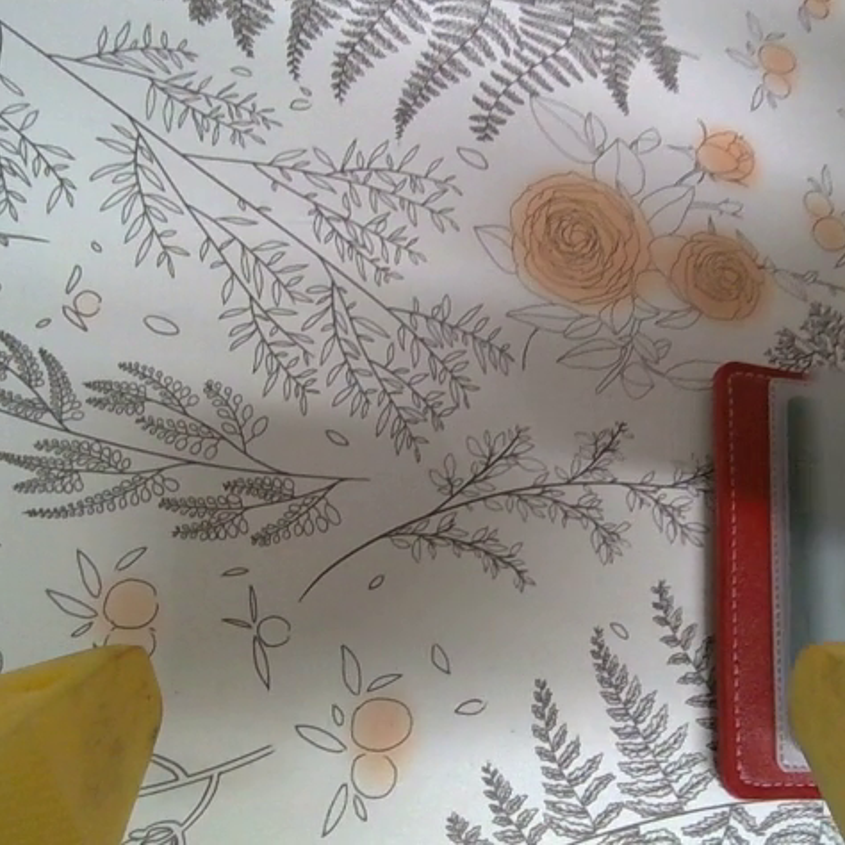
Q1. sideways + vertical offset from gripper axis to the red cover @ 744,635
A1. right by 2.3 in; down by 1.8 in

